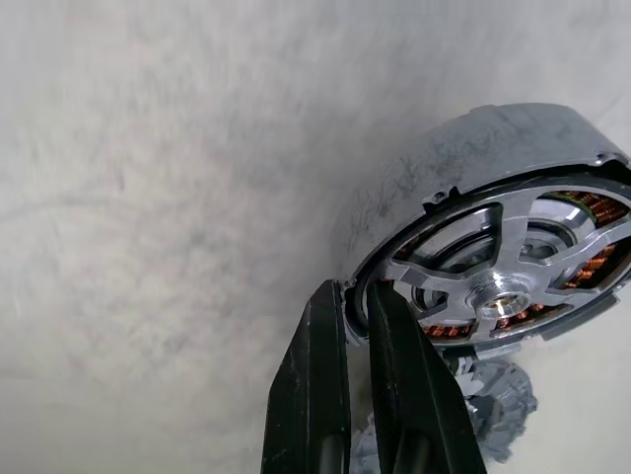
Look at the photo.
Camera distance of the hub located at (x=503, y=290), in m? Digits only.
0.094
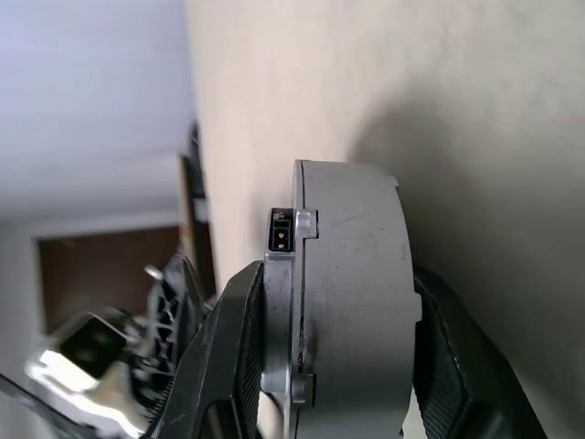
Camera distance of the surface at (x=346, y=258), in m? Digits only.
0.073
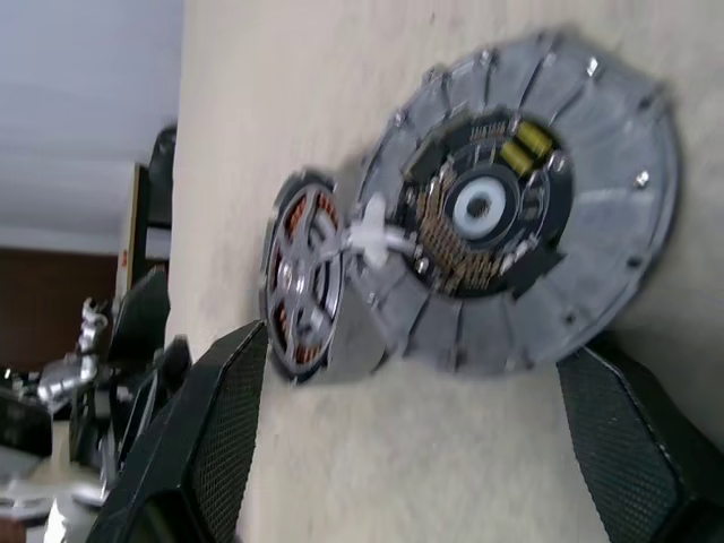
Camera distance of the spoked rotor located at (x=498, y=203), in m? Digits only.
0.101
